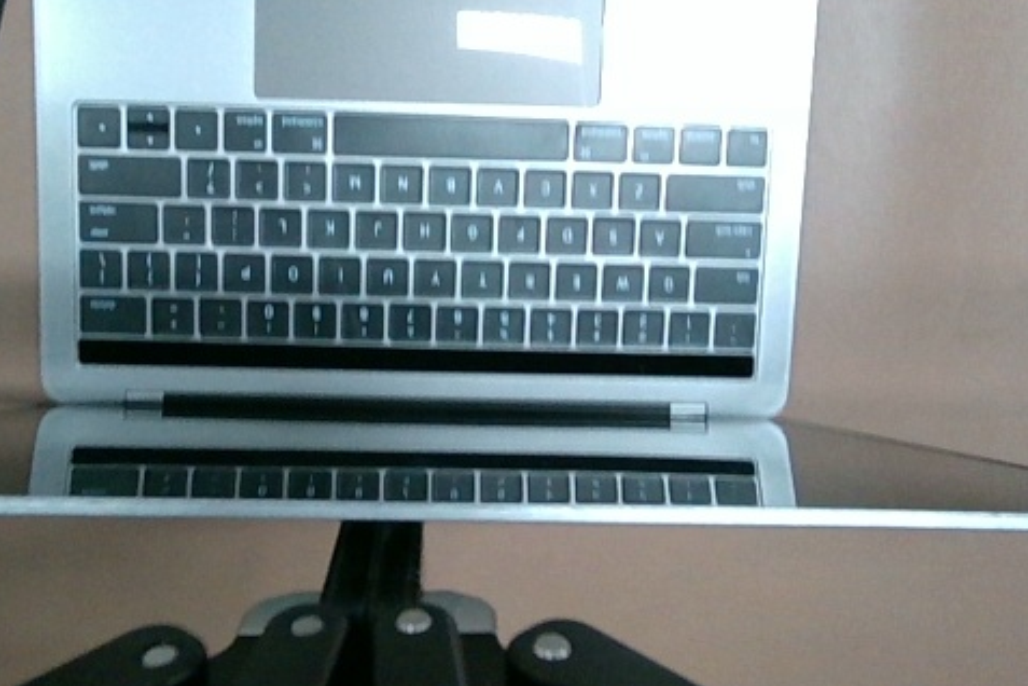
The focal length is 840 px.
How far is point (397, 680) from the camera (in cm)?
10.0
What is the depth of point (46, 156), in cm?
32.5
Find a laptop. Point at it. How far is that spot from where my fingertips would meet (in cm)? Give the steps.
Where the fingertips would meet: pixel (383, 560), depth ≈ 16.4 cm
Laptop: pixel (421, 160), depth ≈ 33.1 cm
Ahead = object depth - fingertip depth = 33.1 - 16.4 = 16.7 cm
Right of the fingertips ≈ 0.5 cm
Down from the fingertips ≈ -9.5 cm
Straight-line distance = √(ahead² + right² + down²) = √(16.7² + 0.5² + (-9.5)²) = 19.2 cm
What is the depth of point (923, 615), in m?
0.361
